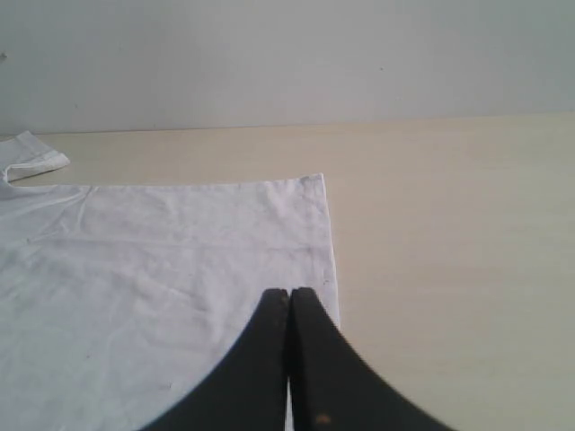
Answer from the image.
How far should I advance the hand so its fingertips are level with the white T-shirt at (132, 285)?
Approximately 25 cm
If I wanted my jaws lined up with the white T-shirt at (132, 285), how far would I slide sideways?
Left 14 cm
